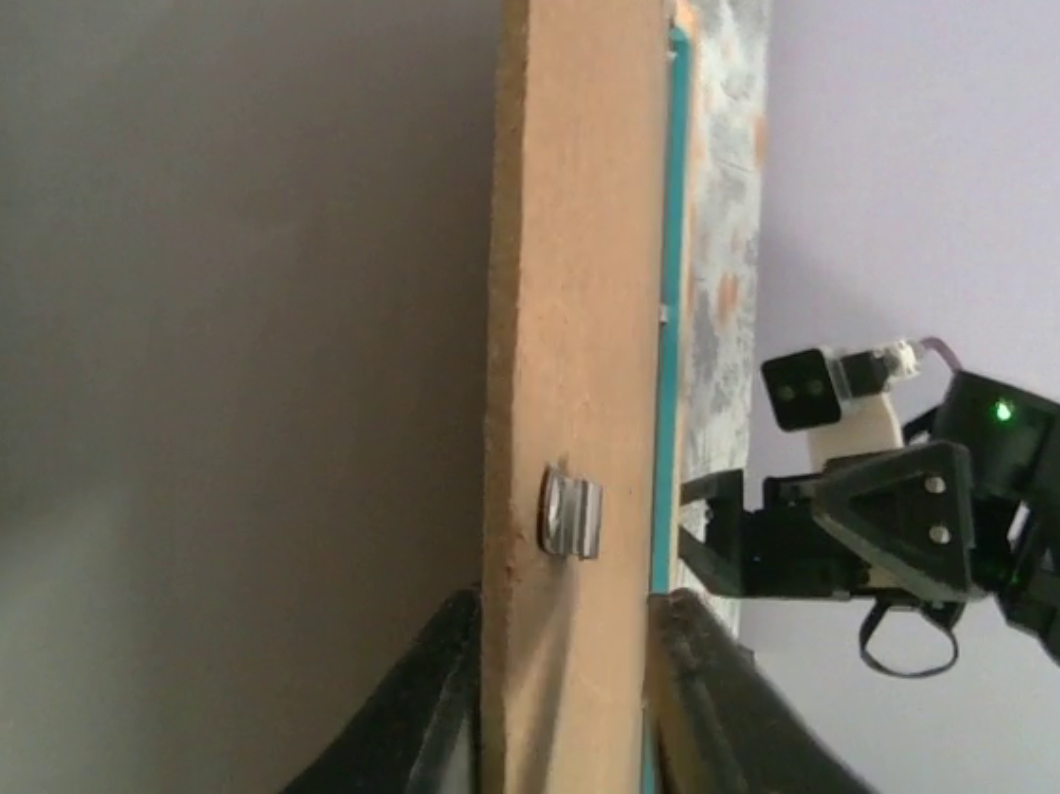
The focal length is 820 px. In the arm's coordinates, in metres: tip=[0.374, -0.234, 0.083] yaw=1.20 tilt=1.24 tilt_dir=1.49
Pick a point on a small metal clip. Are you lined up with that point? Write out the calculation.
Small metal clip: at (573, 495)
Going straight down, the gripper lands at: (545, 628)
Gap right in the image ≈ 0.008 m
Gap up in the image ≈ 0.014 m
Image right, in the arm's axes = (cos(yaw), sin(yaw)) = (cos(1.20), sin(1.20)) = (0.362, 0.932)
Image up, in the arm's axes = (-sin(yaw), cos(yaw)) = (-0.932, 0.362)
Move = gap right * image right + gap up * image up = 0.008 * (0.362, 0.932) + 0.014 * (-0.932, 0.362) = (-0.010, 0.013) m
New position = tip + move = (0.374, -0.234) + (-0.010, 0.013) = (0.364, -0.221) m
Length of the move = sqrt((-0.010)^2 + 0.013^2) = 0.016 m
Lined up (within 0.02 m)? 0.016 < 0.02, so yes
